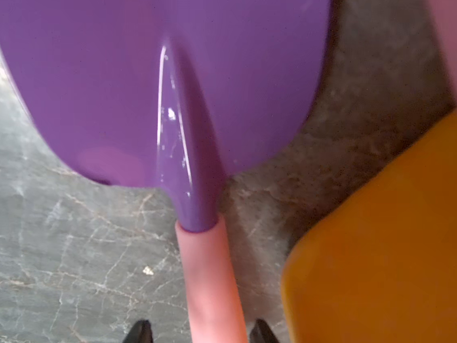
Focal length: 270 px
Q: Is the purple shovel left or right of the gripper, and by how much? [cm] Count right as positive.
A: -0.9
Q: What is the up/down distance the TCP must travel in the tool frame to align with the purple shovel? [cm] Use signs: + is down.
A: -8.6
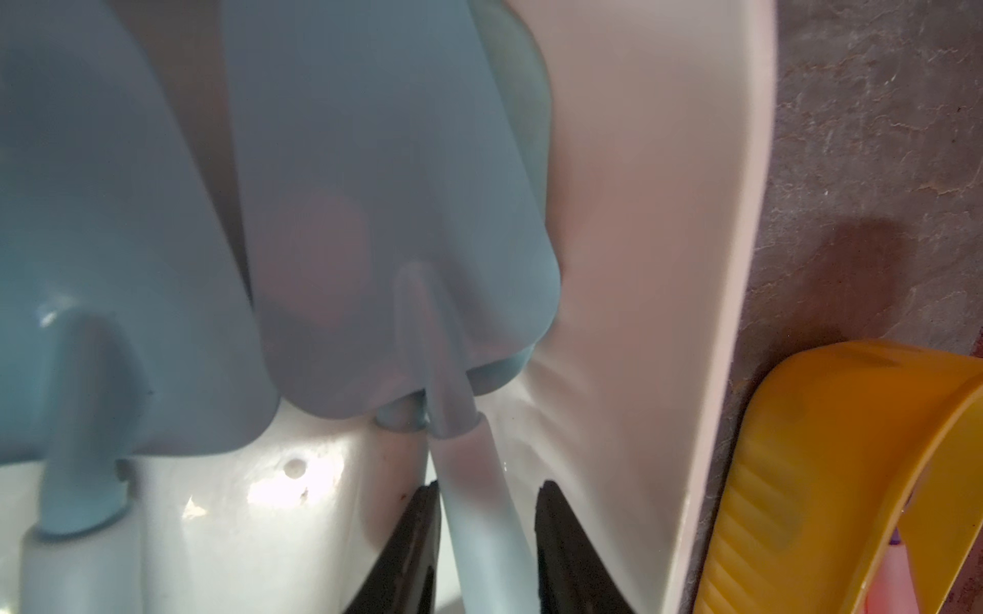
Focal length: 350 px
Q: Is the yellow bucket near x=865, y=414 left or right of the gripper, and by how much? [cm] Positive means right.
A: 16.2
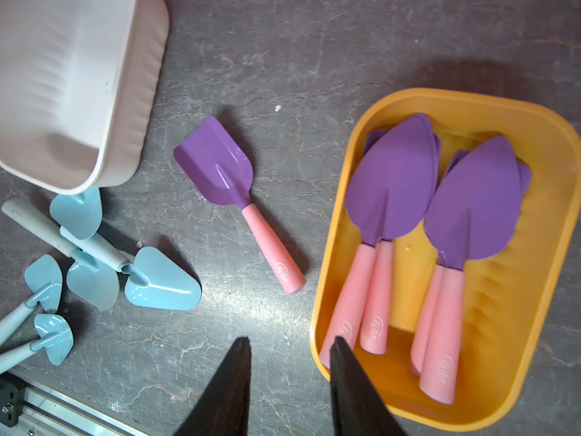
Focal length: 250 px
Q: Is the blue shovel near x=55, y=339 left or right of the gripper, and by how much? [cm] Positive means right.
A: -33.3
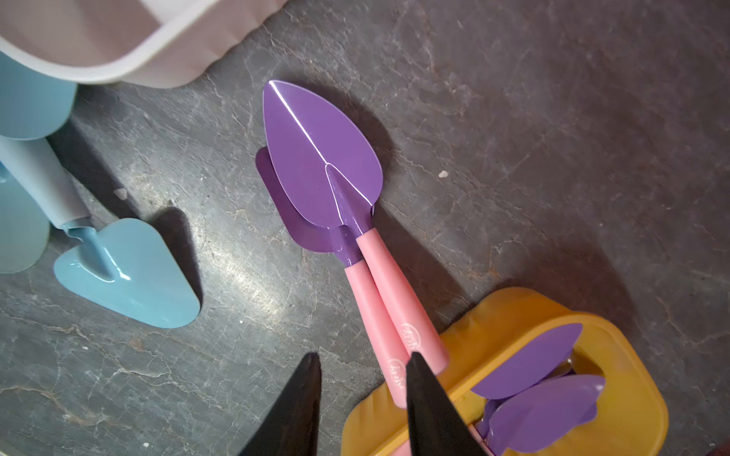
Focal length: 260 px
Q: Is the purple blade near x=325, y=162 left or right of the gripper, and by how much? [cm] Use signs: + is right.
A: -2.7
